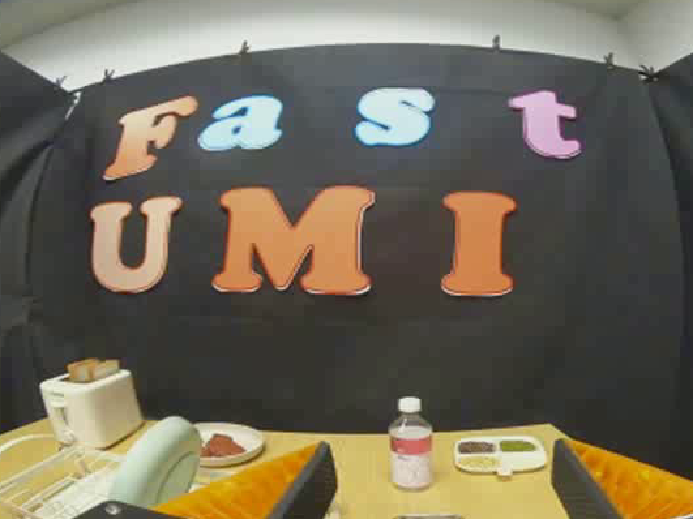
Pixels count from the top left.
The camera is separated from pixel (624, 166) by 0.82m.
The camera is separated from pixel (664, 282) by 0.76m.
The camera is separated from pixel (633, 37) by 0.98m.
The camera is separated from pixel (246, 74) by 0.97m.
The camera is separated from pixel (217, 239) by 0.91m.
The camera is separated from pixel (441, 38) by 1.07m.
